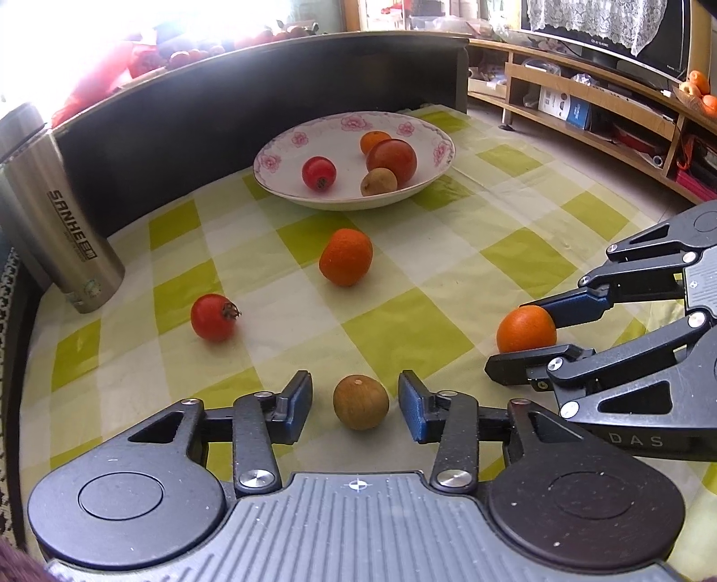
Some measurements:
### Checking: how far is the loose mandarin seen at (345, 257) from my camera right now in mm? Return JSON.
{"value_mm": 197}

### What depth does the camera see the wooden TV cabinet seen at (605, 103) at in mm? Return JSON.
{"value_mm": 711}

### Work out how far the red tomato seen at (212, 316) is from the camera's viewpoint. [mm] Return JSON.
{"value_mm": 178}

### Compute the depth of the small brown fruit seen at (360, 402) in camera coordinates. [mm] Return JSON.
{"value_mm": 134}

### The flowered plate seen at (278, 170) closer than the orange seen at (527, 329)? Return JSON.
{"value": false}

